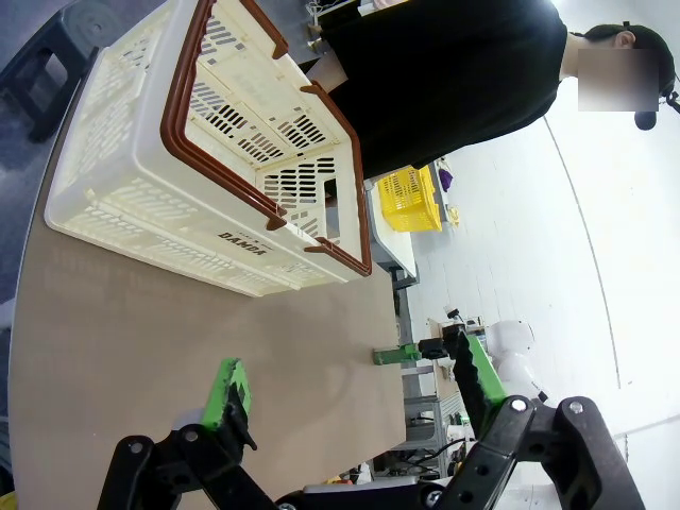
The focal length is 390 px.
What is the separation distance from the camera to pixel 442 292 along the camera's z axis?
468.1 centimetres

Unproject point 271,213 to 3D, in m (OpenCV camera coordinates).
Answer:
(-0.062, -0.042, 0.334)

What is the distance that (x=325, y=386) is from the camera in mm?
781

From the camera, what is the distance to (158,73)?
23.5 cm

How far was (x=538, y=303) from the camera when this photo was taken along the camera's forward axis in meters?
4.074

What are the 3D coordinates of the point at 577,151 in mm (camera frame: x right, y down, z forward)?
(3055, -1418, 4193)

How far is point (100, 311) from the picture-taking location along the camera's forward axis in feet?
1.166

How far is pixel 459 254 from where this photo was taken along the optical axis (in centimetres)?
467.8

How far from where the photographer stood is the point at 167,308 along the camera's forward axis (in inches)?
17.64

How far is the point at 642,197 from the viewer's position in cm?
366.1

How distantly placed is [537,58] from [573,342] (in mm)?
4032

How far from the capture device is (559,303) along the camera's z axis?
12.951 feet

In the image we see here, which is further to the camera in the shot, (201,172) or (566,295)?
(566,295)

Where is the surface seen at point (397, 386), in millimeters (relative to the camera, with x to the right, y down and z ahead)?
(188, 417, 1227)

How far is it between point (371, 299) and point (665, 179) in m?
4.763

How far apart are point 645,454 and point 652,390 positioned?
0.756 meters

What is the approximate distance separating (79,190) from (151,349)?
0.223m

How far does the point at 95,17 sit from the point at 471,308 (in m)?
4.508

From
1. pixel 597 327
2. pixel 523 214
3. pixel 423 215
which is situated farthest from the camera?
pixel 523 214

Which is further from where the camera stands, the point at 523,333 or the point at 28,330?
the point at 523,333

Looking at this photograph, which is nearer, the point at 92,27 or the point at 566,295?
the point at 92,27

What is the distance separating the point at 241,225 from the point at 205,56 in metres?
0.255

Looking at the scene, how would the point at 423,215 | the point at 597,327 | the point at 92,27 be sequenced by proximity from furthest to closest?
the point at 597,327
the point at 423,215
the point at 92,27
